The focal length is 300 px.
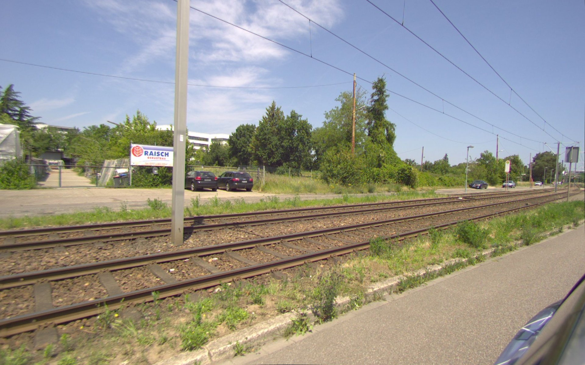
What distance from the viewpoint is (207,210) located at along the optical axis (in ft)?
35.0

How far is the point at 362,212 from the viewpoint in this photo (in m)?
12.4

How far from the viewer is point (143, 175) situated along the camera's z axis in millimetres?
22672

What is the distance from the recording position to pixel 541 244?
7144mm

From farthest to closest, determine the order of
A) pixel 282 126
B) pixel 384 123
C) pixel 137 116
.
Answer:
pixel 282 126 > pixel 384 123 > pixel 137 116

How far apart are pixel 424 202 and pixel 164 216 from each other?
50.5 ft

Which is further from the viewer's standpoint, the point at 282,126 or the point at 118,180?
the point at 282,126

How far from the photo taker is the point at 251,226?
845 cm

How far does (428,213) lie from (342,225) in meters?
5.47

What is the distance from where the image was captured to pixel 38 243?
563 centimetres

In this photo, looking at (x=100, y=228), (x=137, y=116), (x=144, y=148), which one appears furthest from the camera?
(x=137, y=116)

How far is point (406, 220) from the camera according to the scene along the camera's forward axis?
1073 cm

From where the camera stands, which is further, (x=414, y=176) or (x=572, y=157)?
(x=414, y=176)

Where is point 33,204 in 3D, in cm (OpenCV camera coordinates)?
(-1065, 101, 1262)

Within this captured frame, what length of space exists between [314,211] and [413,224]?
151 inches

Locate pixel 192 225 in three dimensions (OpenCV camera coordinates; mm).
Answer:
(-2421, 1134, 7609)

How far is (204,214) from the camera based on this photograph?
406 inches

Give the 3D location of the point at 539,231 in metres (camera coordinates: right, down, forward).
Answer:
(6.75, 1.35, 8.14)

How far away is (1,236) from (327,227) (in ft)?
25.1

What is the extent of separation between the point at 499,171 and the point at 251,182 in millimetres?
62604

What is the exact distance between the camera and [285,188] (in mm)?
23021

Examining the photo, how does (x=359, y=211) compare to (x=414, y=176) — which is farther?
(x=414, y=176)

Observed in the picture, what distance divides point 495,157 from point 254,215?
6890cm
